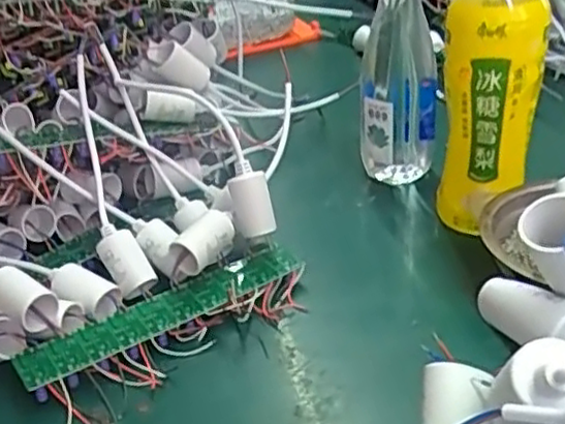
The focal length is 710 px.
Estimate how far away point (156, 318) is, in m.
0.470
